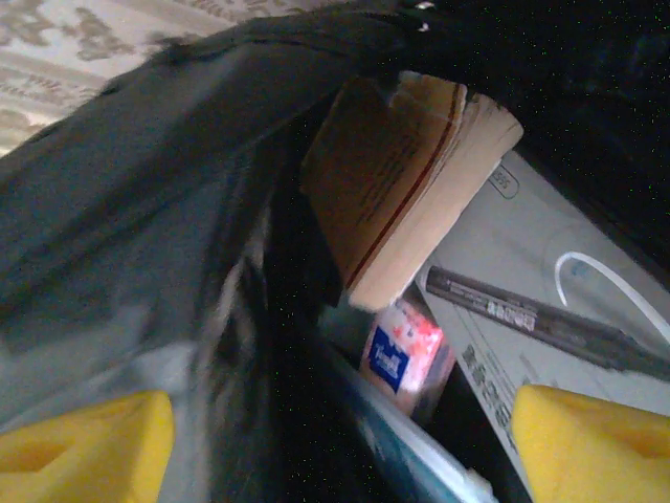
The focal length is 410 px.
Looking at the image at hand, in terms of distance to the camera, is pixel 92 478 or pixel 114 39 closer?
pixel 92 478

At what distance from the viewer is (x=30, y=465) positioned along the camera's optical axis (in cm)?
7.1

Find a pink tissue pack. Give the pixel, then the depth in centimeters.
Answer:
(402,351), 22.6 centimeters

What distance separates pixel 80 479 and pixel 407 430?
17.0 centimetres

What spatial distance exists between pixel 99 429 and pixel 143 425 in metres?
0.011

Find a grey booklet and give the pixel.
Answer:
[544, 252]

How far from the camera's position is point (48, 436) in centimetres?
7.1

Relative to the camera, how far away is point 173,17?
11.83 inches

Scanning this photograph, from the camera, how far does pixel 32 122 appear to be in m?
0.380

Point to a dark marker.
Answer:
(535, 314)

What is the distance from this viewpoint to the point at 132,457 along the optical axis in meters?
0.077

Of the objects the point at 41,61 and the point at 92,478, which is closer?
the point at 92,478

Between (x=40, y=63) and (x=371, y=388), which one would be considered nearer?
(x=371, y=388)

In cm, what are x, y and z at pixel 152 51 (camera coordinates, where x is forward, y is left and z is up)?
(32.4, 14.9, 16.0)

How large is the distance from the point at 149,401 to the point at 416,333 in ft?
0.519

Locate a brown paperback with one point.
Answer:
[408, 178]

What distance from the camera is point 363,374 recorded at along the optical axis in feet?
0.834

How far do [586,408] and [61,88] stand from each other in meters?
0.430

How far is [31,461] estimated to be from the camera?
0.233 ft

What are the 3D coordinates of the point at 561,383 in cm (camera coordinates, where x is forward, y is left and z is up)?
(13.9, -7.7, -4.5)

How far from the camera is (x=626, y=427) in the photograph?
0.071 meters
